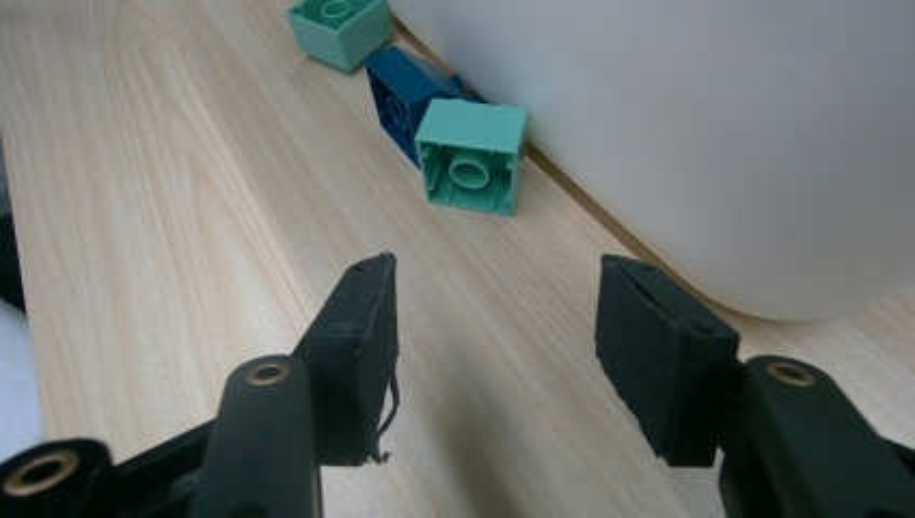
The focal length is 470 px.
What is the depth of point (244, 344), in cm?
14.5
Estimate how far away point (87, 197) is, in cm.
18.3
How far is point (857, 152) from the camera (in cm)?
8.0
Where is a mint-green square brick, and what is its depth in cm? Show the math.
Pixel: (342, 26)
Endpoints: (296, 35), (391, 35)
Apparent size = 391 - 296 = 95 px
True size ≈ 4.2 cm
Distance = focal length * true size / apparent size = 470 * 4.2 / 95 = 20.8 cm
